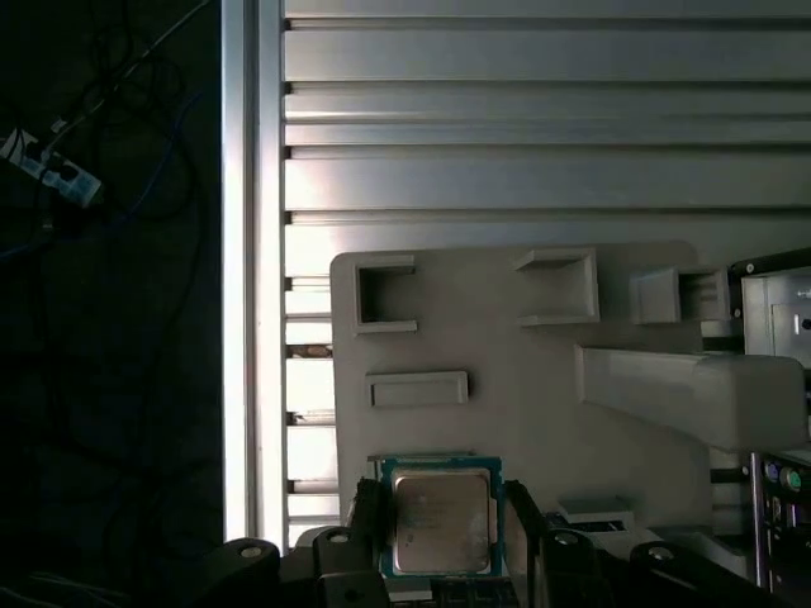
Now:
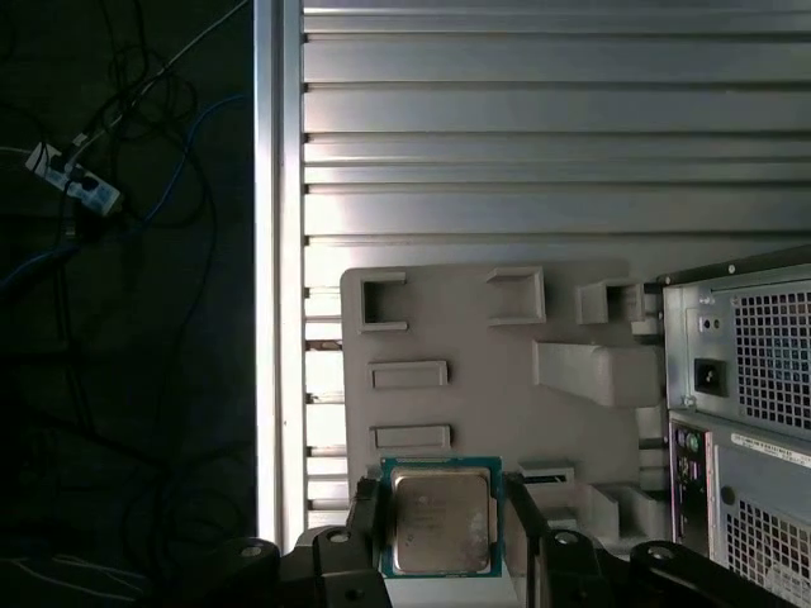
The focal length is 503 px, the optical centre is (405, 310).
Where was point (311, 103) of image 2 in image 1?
[293, 44]
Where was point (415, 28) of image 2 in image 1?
out of view
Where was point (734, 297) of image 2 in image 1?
out of view
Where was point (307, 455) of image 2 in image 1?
[288, 491]
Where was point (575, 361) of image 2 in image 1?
[654, 376]
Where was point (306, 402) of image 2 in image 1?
[286, 422]
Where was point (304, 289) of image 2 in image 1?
[285, 279]
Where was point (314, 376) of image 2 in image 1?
[298, 391]
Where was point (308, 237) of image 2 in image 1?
[290, 214]
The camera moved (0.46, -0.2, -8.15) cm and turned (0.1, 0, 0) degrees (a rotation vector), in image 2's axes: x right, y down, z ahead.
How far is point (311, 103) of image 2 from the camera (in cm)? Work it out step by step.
Match in image 1: (293, 44)
Lens distortion: small
Corrected for the turn = (293, 44) rotated by (-0.1, 0, 0) degrees = (293, 45)
Parallax in y = 45 - 103 = -58 px
Pixels from centre = 45 - 310 = -265 px
Depth = (focal length · move down - pixels from centre · move ahead) / parallax = (503 · (-0.2) - (-265) · (-8.15)) / (-58) = (-100.6 - 2159.75) / (-58) = -2260.35 / (-58) = 39.0 cm
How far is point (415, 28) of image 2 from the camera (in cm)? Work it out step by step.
Match in image 1: out of view, so can't triangulate
Estimated depth ≈ 39.2 cm
